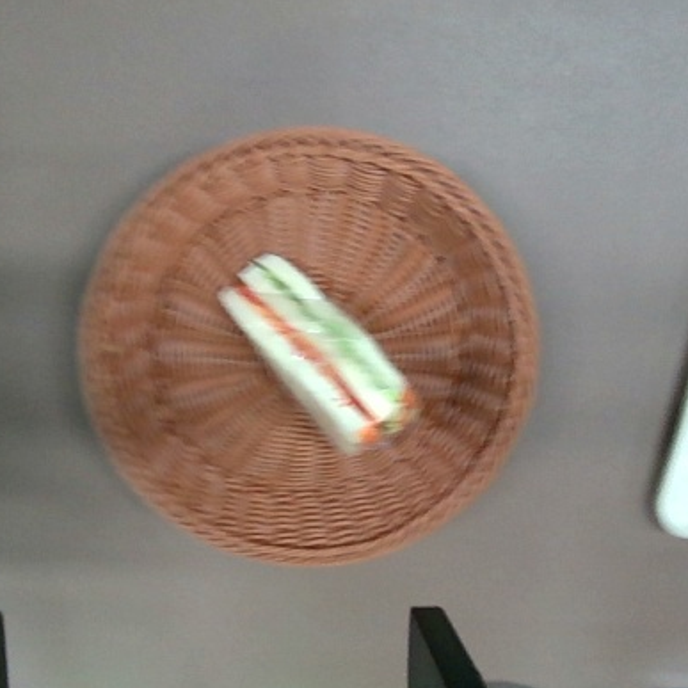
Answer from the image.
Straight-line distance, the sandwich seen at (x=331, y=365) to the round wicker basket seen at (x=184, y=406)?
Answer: 141 mm
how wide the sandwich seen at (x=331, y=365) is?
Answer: 57 mm
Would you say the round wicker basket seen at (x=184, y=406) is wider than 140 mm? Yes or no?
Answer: yes
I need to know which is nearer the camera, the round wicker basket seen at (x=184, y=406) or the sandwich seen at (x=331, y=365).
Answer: the sandwich
